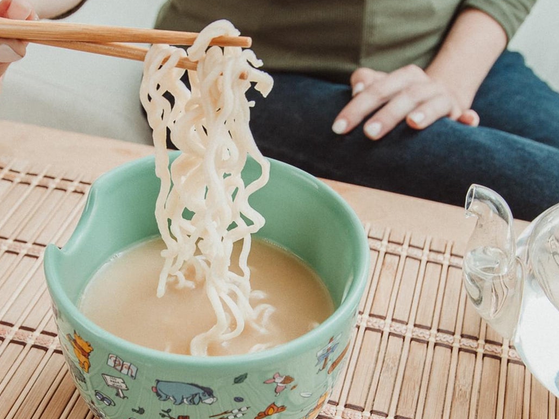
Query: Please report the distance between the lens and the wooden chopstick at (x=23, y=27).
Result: About 43.0 cm from the camera.
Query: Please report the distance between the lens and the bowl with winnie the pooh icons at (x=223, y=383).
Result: About 37.6 cm from the camera.
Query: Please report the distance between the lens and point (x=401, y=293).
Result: About 53.6 cm from the camera.
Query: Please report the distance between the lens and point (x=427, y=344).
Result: About 50.8 cm from the camera.
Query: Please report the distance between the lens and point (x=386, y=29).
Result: About 73.2 cm from the camera.
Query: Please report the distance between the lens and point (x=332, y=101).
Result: About 70.8 cm from the camera.
